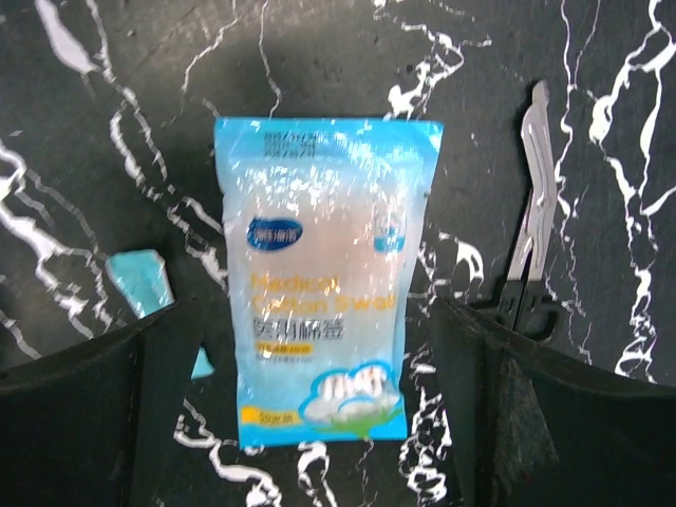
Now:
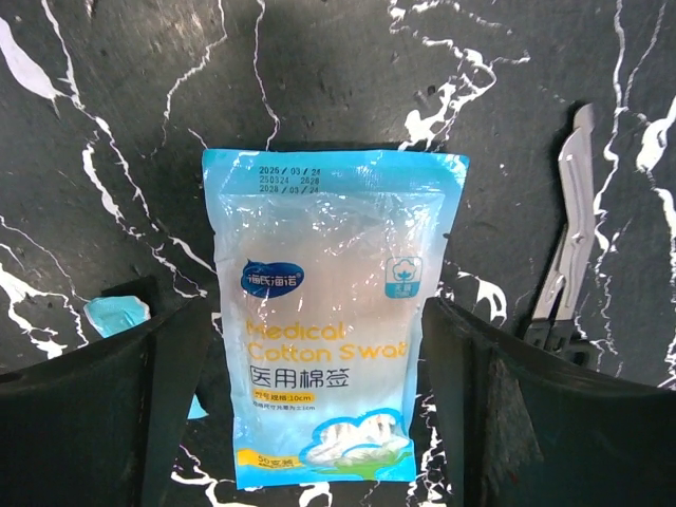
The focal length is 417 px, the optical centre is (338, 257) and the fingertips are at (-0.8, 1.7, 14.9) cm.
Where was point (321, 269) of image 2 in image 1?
[318, 225]
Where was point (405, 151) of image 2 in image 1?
[389, 121]
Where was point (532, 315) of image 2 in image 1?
[507, 275]
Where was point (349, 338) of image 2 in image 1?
[343, 290]
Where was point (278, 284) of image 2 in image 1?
[280, 239]
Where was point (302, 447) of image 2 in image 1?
[301, 400]
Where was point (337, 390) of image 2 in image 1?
[333, 341]
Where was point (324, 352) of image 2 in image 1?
[321, 303]
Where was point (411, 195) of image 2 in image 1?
[395, 160]
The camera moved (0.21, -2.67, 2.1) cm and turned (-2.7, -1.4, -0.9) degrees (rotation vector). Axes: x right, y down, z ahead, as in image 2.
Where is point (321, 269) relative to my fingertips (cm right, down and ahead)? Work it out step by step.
Match in image 1: (318, 225)
Lens distortion: small
With the camera's turn undone = (318, 225) rotated by (2.7, 1.4, 0.9) degrees = (329, 205)
Shift in y = 205 - 269 = -64 px
Pixels from centre = 205 - 257 = -52 px
Depth = (focal length · move down - pixels from centre · move ahead) / shift = (417 · (-2.67) - (-52) · 2.1) / (-64) = (-1113.39 - (-109.2)) / (-64) = -1004.19 / (-64) = 15.7 cm
Right of the camera = (x - centre x) · depth / focal length = (321 - 338) · 15.7 / 417 = -0.6 cm
Down from the camera = (y - centre y) · depth / focal length = (269 - 257) · 15.7 / 417 = 0.5 cm
Offset = (right, down, depth) - fingertips = (-0.6, 0.5, 15.7) - (-0.8, 1.7, 14.9) = (0.2, -1.2, 0.8) cm
If I closed now, would that point be between the fingertips? maybe
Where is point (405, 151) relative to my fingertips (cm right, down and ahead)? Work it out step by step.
Match in image 1: (389, 121)
Lens distortion: small
With the camera's turn undone = (389, 121) rotated by (2.7, 1.4, 0.9) degrees = (403, 99)
Shift in y = 99 - 151 = -52 px
Pixels from centre = 99 - 257 = -158 px
Depth = (focal length · move down - pixels from centre · move ahead) / shift = (417 · (-2.67) - (-158) · 2.1) / (-52) = (-1113.39 - (-331.8)) / (-52) = -781.59 / (-52) = 15.0 cm
Right of the camera = (x - centre x) · depth / focal length = (405 - 338) · 15.0 / 417 = 2.4 cm
Down from the camera = (y - centre y) · depth / focal length = (151 - 257) · 15.0 / 417 = -3.8 cm
Offset = (right, down, depth) - fingertips = (2.4, -3.8, 15.0) - (-0.8, 1.7, 14.9) = (3.2, -5.5, 0.1) cm
If I closed now, would that point be between the fingertips? no
